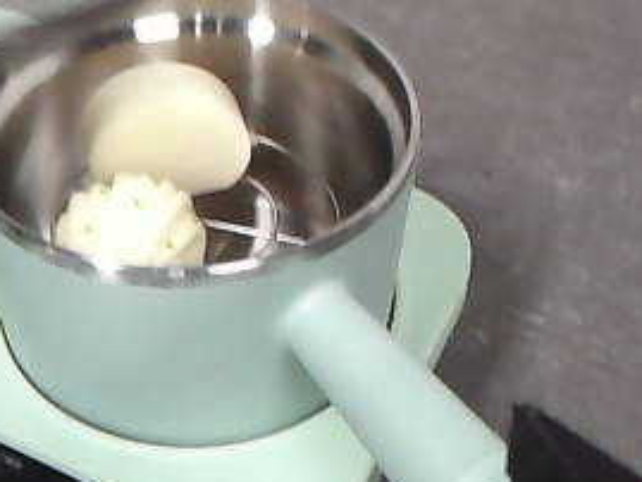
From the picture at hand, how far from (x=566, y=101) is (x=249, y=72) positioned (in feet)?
0.83

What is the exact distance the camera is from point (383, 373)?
0.31m

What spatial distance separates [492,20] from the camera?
663 millimetres

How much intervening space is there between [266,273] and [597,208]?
0.903 feet

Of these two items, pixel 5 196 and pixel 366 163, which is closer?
pixel 5 196

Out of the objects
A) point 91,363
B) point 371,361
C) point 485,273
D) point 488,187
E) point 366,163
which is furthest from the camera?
point 488,187

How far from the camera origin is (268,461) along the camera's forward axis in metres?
0.36

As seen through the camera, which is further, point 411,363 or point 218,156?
point 218,156

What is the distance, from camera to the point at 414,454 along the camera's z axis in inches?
11.61

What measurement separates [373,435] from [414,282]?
13.0 cm

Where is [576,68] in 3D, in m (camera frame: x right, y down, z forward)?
(0.146, -0.100, 0.628)

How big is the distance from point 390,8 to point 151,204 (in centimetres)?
35.4

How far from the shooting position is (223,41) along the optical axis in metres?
0.41

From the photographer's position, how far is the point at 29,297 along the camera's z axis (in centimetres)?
33.9

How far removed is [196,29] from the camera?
40.9 centimetres

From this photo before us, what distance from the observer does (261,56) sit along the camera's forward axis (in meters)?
0.41

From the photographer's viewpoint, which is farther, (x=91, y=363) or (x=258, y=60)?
(x=258, y=60)

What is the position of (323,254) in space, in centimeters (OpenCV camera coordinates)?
(0.1, 0.4, 32.4)

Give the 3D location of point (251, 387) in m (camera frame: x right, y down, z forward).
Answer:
(-0.022, 0.047, 0.349)

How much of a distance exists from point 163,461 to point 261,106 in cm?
13.9

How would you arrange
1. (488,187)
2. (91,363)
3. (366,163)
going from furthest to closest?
(488,187) → (366,163) → (91,363)

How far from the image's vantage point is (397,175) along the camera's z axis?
342mm

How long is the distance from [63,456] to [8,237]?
8.4 cm
